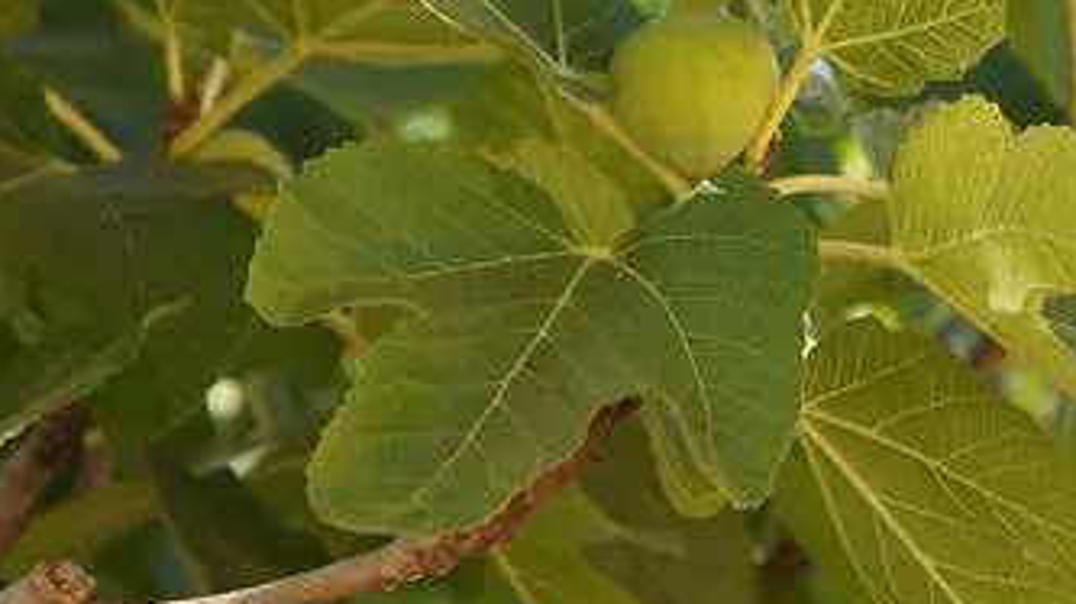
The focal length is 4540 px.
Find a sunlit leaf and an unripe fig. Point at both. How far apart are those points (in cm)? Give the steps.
Sunlit leaf: at (528, 327), depth ≈ 100.1 cm
Unripe fig: at (696, 88), depth ≈ 102.5 cm
Gap in the image plane ≈ 6.4 cm
Depth gap = 102.5 − 100.1 = 2.4 cm
Straight-line distance = √(gap in the image plane² + depth gap²) = √(6.4² + 2.4²) = 6.8 cm
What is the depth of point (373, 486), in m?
0.966
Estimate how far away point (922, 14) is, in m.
1.030
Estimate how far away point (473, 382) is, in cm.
98.5
